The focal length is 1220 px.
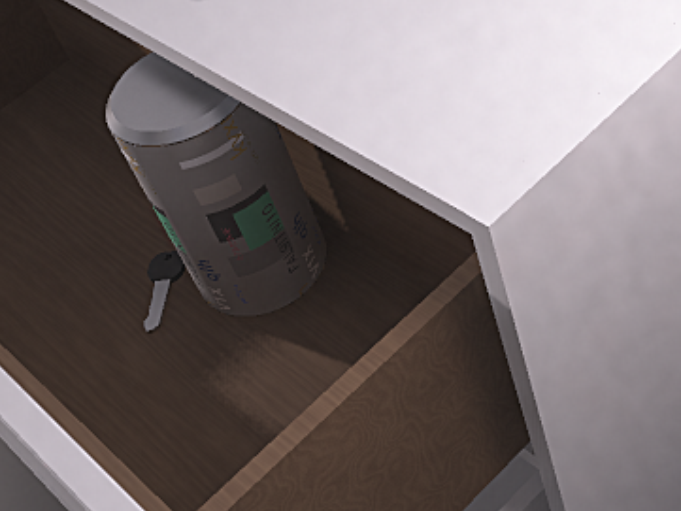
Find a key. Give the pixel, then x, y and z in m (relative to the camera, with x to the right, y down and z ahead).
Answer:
(163, 283), at (-0.089, 0.014, 0.613)

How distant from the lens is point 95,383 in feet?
1.92

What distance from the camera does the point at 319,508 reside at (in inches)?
16.57

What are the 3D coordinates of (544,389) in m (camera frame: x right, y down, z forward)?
(0.076, 0.050, 0.454)

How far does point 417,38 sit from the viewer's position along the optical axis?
1.505ft

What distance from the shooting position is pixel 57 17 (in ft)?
2.41

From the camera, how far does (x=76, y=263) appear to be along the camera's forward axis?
2.118 ft

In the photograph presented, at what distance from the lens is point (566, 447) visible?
0.49 metres

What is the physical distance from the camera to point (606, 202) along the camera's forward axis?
1.398 feet

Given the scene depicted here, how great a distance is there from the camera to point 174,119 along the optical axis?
0.50m

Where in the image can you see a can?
(219, 187)
